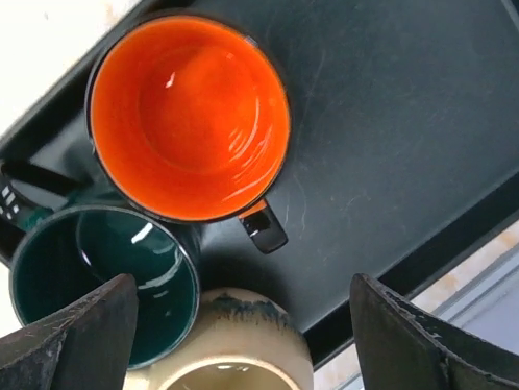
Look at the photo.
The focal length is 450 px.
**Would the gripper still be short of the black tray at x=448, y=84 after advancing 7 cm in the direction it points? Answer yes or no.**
yes

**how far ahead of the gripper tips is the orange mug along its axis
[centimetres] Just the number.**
14.4

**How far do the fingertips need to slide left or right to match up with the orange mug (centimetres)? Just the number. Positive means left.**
3.5

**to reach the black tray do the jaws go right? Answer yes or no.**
yes

